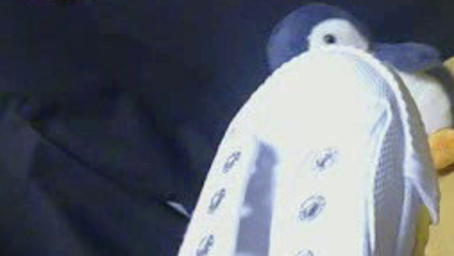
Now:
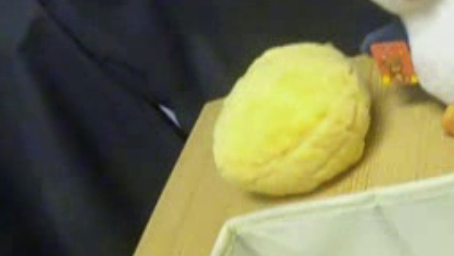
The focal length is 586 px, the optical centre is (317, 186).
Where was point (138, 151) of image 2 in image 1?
[152, 244]
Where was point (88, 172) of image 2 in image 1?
out of view
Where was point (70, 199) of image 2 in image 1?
out of view
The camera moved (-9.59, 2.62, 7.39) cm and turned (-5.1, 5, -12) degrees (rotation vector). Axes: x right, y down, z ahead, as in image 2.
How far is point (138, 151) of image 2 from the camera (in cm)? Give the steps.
Match in image 1: (152, 244)
Lens distortion: too large to triangulate
Depth by eye ≈ 101.4 cm
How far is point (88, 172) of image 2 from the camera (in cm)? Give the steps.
Match in image 1: out of view, so can't triangulate
Depth by eye ≈ 96.1 cm
